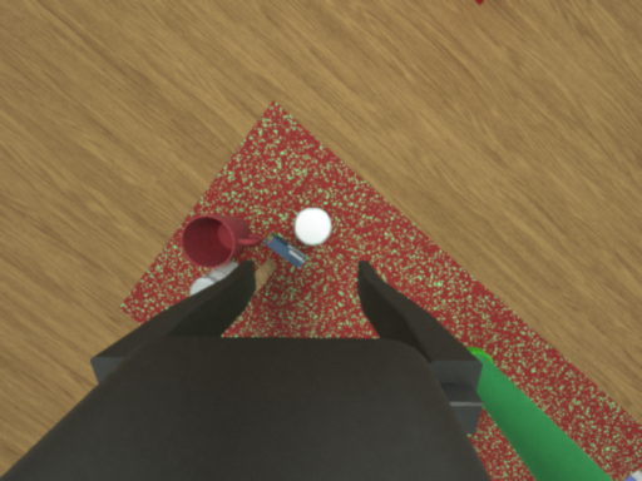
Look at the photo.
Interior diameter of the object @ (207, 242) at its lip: 90 millimetres
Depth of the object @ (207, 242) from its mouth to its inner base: 120 millimetres
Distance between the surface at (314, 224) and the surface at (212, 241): 248 millimetres
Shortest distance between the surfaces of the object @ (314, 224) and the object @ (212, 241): 78 millimetres
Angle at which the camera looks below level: 81°
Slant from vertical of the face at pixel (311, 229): 90°
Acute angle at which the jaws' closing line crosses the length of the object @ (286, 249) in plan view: 37°
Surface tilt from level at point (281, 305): 0°
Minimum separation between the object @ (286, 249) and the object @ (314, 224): 41 millimetres
